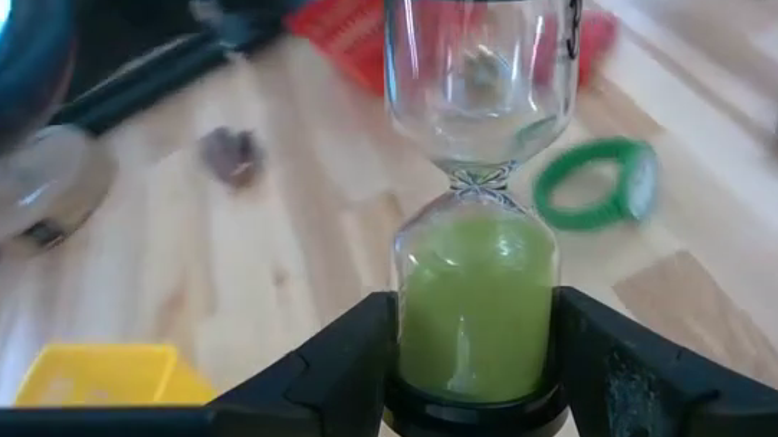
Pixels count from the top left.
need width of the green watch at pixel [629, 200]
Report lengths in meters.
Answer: Approx. 0.071 m
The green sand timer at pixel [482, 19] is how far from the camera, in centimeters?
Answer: Approx. 8.6 cm
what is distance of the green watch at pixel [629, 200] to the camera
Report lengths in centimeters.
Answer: Approx. 24.9 cm
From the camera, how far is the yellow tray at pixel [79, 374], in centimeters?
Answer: Approx. 30.1 cm
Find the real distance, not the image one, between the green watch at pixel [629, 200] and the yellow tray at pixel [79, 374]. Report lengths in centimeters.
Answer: Approx. 35.8 cm
